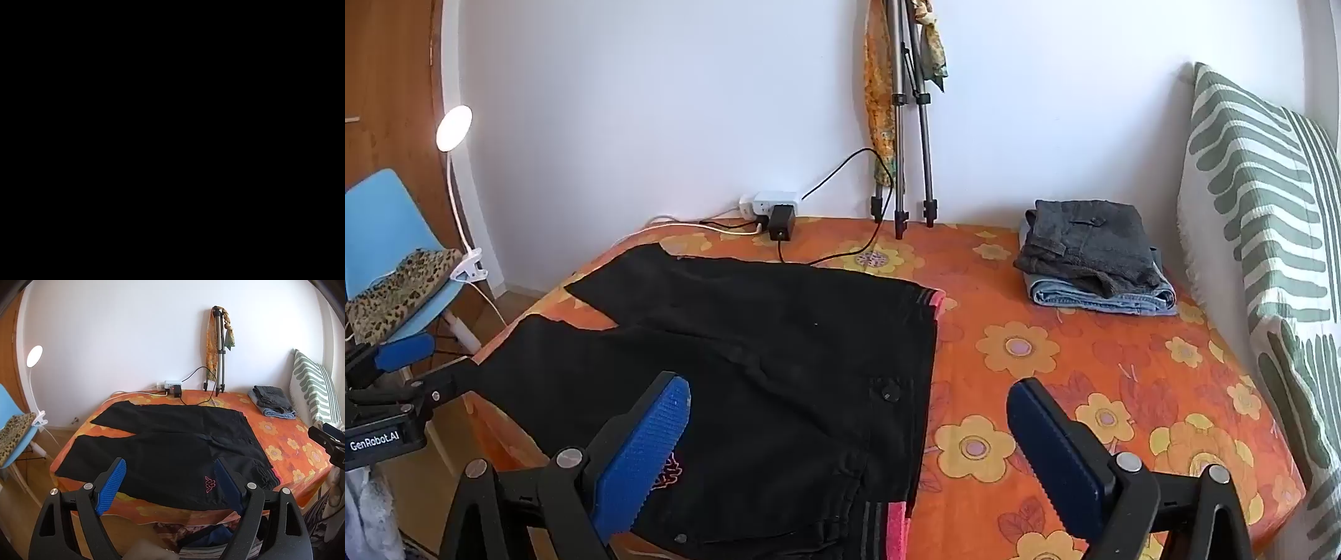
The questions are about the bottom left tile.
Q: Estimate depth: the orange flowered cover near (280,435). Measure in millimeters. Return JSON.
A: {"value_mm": 403}
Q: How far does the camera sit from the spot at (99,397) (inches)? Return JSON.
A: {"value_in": 33.6}
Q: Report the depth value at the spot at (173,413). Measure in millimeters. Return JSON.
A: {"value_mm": 519}
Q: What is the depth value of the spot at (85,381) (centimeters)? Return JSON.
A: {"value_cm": 78.4}
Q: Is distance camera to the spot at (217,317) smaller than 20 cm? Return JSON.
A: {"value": false}
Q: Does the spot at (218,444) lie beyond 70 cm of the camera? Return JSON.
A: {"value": false}
